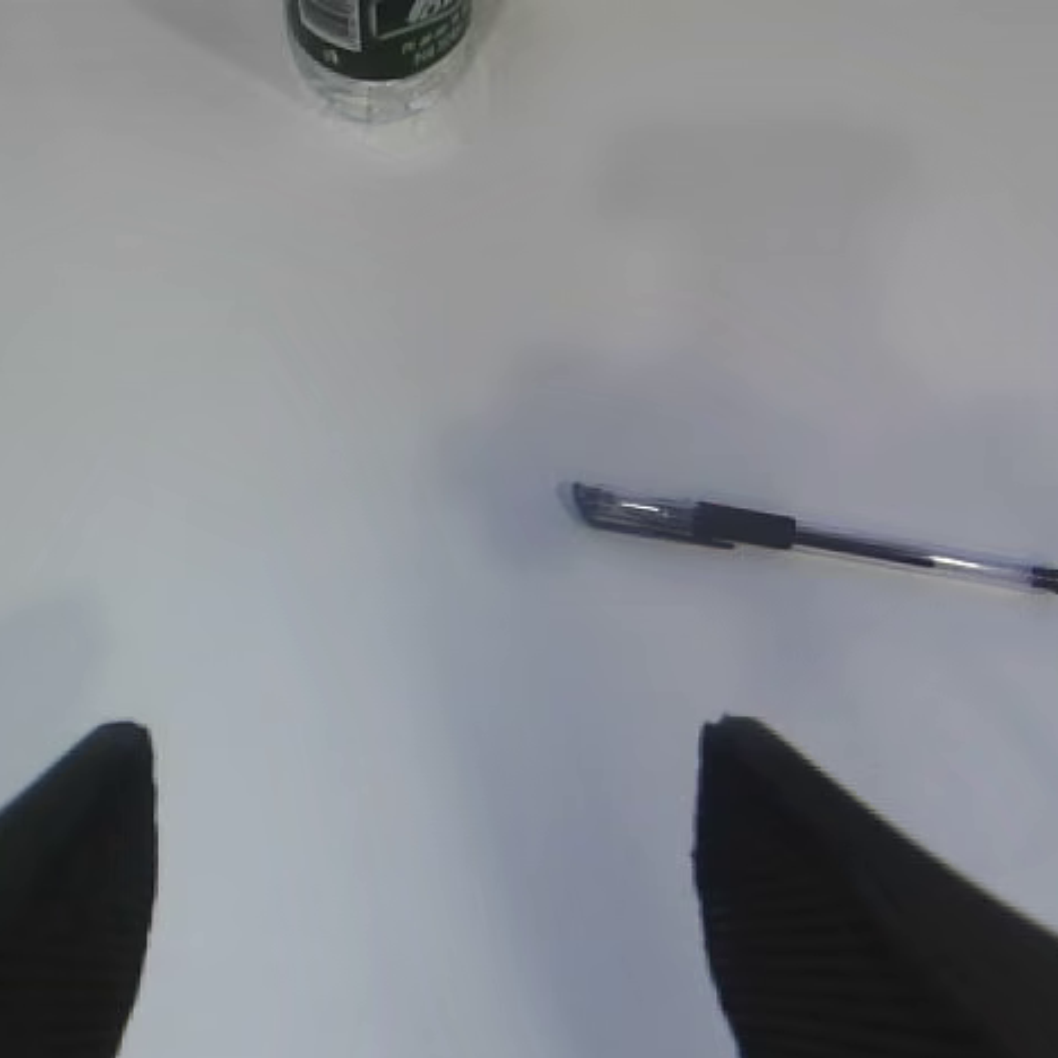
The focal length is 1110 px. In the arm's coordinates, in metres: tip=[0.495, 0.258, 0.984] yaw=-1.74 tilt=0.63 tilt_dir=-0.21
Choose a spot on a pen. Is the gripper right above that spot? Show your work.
Pen: pixel (683, 521)
Going straight down, the gripper lands at: (393, 803)
Error right in the picture ≈ 0.088 m
Error up in the picture ≈ 0.084 m
Picture right, in the arm's axes = (cos(yaw), sin(yaw)) = (cos(-1.74), sin(-1.74)) = (-0.168, -0.986)
Picture up, in the arm's axes = (-sin(yaw), cos(yaw)) = (0.986, -0.168)
Move = error right × picture right + error up × picture up = 0.088 × (-0.168, -0.986) + 0.084 × (0.986, -0.168) = (0.068, -0.101) m
Goal = tip + move = (0.495, 0.258) + (0.068, -0.101) = (0.563, 0.157) m
Distance to move = √(0.068² + (-0.101)²) = 0.122 m
Lined up (within 0.02 m)? 0.122 ≥ 0.02, so no
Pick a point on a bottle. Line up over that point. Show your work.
Bottle: pixel (383, 57)
Going straight down, the gripper lands at: (393, 803)
Error right in the picture ≈ -0.005 m
Error up in the picture ≈ 0.221 m
Picture right, in the arm's axes = (cos(yaw), sin(yaw)) = (cos(-1.74), sin(-1.74)) = (-0.168, -0.986)
Picture up, in the arm's axes = (-sin(yaw), cos(yaw)) = (0.986, -0.168)
Move = error right × picture right + error up × picture up = -0.005 × (-0.168, -0.986) + 0.221 × (0.986, -0.168) = (0.219, -0.032) m
Goal = tip + move = (0.495, 0.258) + (0.219, -0.032) = (0.714, 0.226) m
Distance to move = √(0.219² + (-0.032)²) = 0.221 m
Lined up to begin with (within 0.02 m)? 0.221 ≥ 0.02, so no
